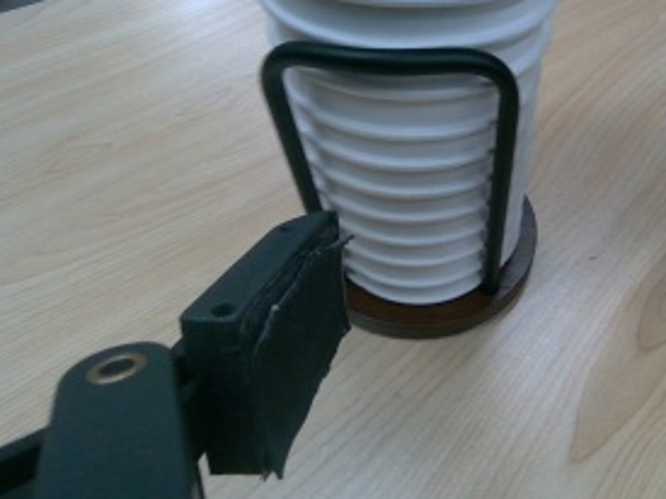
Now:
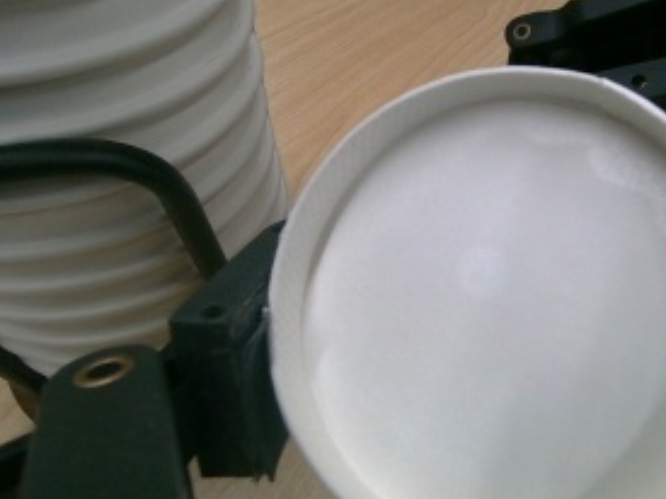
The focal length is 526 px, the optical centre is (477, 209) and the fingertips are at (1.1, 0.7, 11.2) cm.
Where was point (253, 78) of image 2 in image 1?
[548, 33]
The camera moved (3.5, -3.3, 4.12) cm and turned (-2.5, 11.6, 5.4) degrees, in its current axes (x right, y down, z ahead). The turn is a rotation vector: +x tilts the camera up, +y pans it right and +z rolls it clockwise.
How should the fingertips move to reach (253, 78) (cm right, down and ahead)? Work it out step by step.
Same point in image 1: (548, 33)
Lens distortion: small
Without the rotation = (548, 33) rotated by (2.5, -11.6, -5.4) degrees = (423, 7)
Disparity in x = 423 − 253 = 170 px
Pixels from centre = 423 − 477 = -54 px
Depth = (focal length × move right − pixels from centre × move ahead) / disparity = (526 × 3.5 − (-54) × 4.12) / 170 = (1841 − (-222.48)) / 170 = 2063.48 / 170 = 12.1 cm
Right of the camera = (x − centre x) × depth / focal length = (253 − 477) × 12.1 / 526 = -5.2 cm
Down from the camera = (y − centre y) × depth / focal length = (78 − 209) × 12.1 / 526 = -3.0 cm
From the fingertips = (right, down, depth) − fingertips = (-5.2, -3.0, 12.1) − (1.1, 0.7, 11.2) = (-6.3, -3.7, 0.9) cm
Would the fingertips close on that exact spot? no
